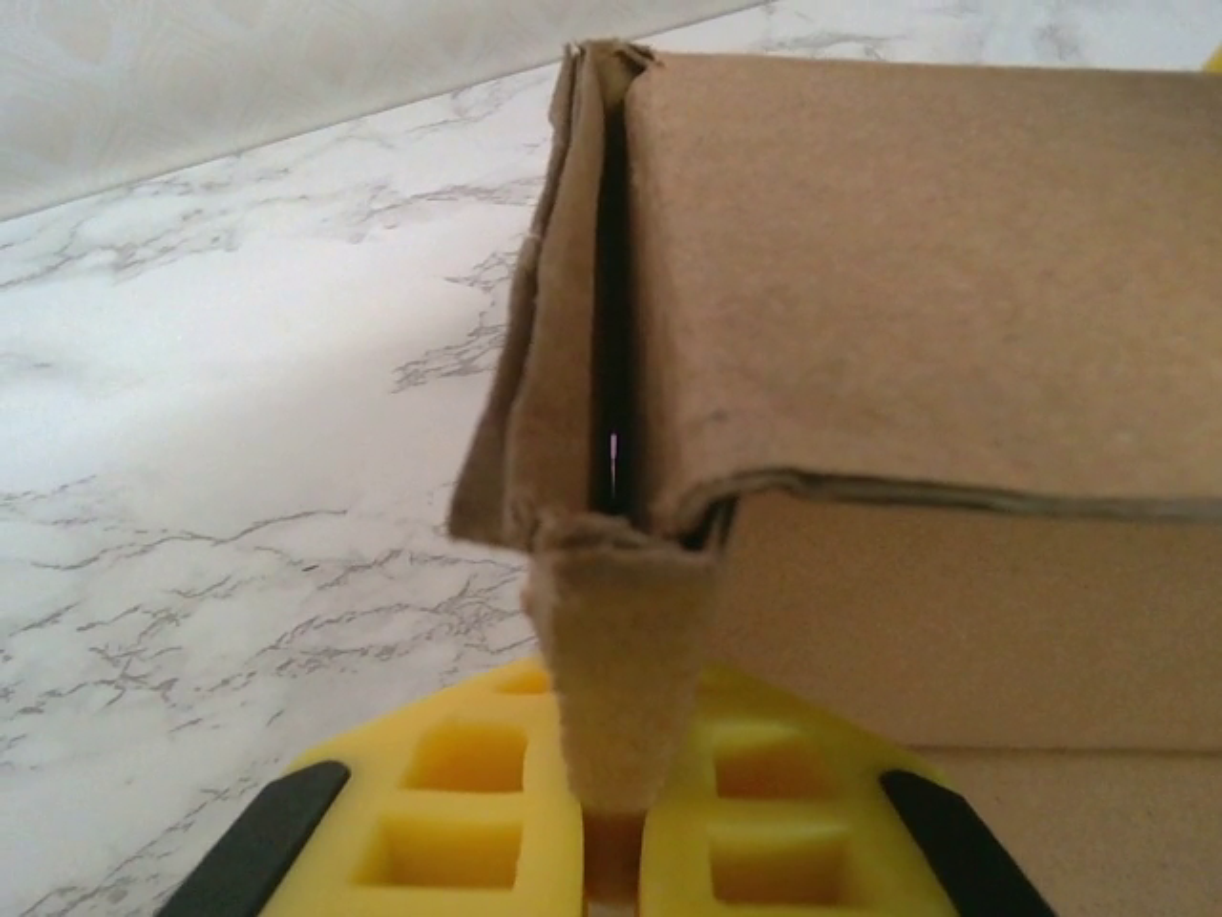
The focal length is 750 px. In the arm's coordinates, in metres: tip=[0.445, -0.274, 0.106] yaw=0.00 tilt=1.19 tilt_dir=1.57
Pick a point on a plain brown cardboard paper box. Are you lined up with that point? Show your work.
Plain brown cardboard paper box: at (854, 411)
Going straight down, the gripper lands at: (606, 843)
Offset right in the picture ≈ 0.013 m
Offset up in the picture ≈ -0.006 m (measured parallel to the ground, though from here the point appears above the landing spot)
Picture right, in the arm's axes = (cos(yaw), sin(yaw)) = (cos(0.00), sin(0.00)) = (1.000, 0.000)
Picture up, in the arm's axes = (-sin(yaw), cos(yaw)) = (0.000, 1.000)
Move = offset right × picture right + offset up × picture up = 0.013 × (1.000, 0.000) + (-0.006) × (0.000, 1.000) = (0.013, -0.006) m
Goal = tip + move = (0.445, -0.274) + (0.013, -0.006) = (0.458, -0.280) m
Distance to move = √(0.013² + (-0.006)²) = 0.014 m
Lined up (within 0.02 m)? 0.014 < 0.02, so yes
